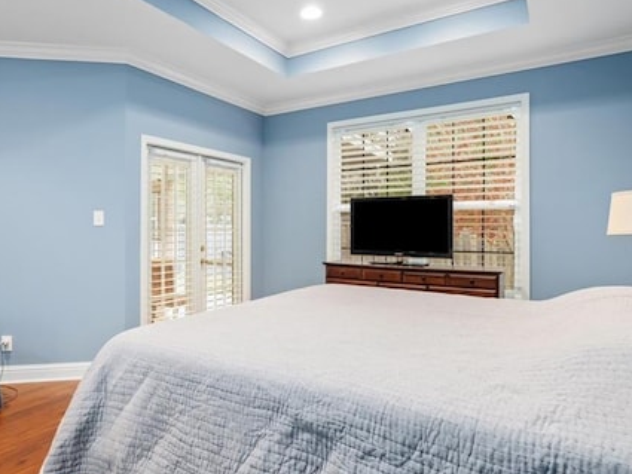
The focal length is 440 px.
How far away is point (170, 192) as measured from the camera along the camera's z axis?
382 centimetres

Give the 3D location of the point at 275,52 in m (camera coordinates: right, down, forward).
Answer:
(-0.37, -1.65, 3.81)

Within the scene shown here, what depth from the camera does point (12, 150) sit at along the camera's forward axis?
3.06 m

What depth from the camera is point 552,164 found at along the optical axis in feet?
12.4

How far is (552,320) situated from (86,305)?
308 cm

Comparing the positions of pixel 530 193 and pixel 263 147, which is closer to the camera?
pixel 530 193

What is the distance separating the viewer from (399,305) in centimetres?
237

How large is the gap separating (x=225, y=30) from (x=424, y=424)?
3.09 meters

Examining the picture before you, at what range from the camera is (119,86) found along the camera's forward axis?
3294 mm

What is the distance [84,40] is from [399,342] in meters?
3.07

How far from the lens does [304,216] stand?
15.7ft

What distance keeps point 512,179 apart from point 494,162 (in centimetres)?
20

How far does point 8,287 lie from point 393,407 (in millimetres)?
3224

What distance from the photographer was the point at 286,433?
3.83 ft

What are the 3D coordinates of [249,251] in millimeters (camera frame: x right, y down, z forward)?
(-750, 156, 4749)

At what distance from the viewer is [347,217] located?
464 centimetres

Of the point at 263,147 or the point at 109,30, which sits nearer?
the point at 109,30

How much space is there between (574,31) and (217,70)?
2.74 m

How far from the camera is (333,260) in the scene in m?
4.66

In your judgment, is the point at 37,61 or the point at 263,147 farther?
the point at 263,147

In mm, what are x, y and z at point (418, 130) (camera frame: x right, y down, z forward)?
(942, -1023, 4266)

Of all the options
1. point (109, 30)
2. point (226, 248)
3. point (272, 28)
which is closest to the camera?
point (109, 30)

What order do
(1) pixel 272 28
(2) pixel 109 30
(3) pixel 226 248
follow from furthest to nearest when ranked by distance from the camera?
1. (3) pixel 226 248
2. (1) pixel 272 28
3. (2) pixel 109 30
